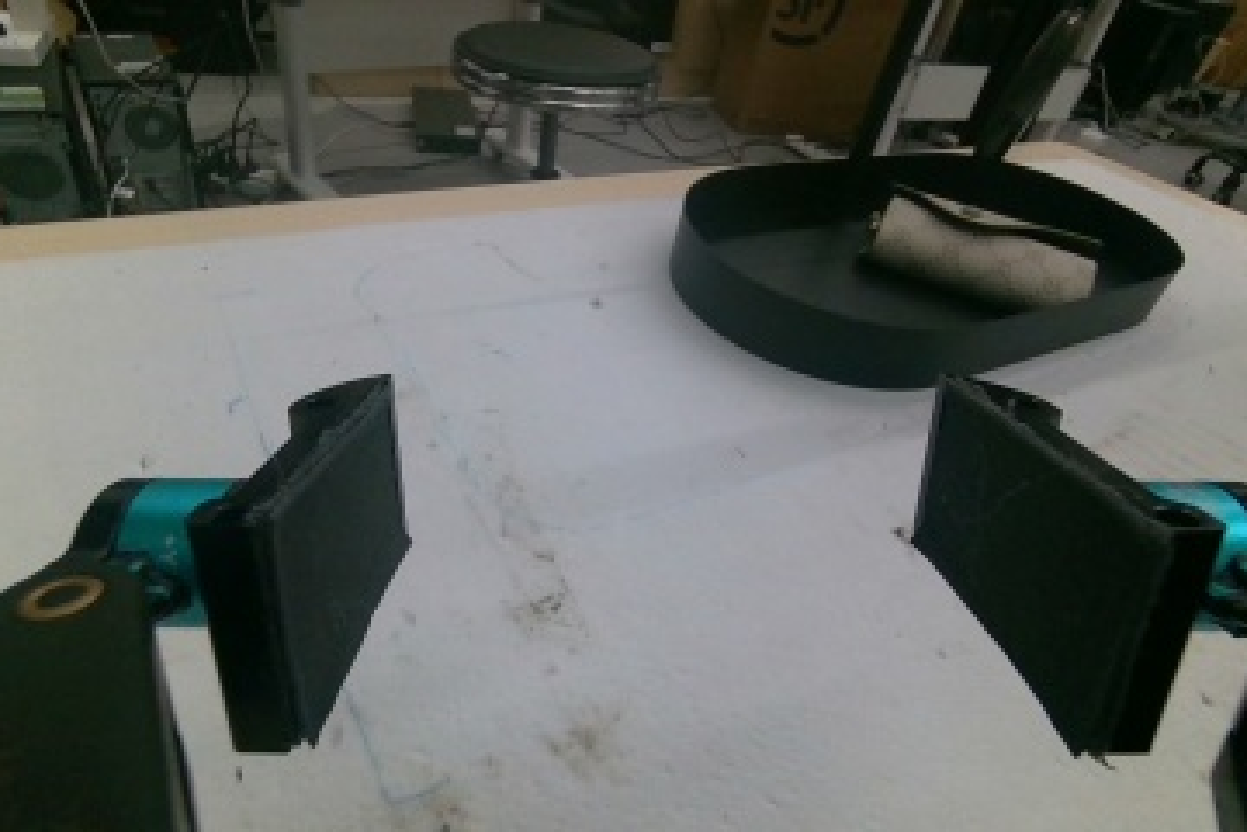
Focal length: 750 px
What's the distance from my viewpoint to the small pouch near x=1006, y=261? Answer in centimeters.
36.1 centimeters.

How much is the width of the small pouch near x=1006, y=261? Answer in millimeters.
42 millimeters.

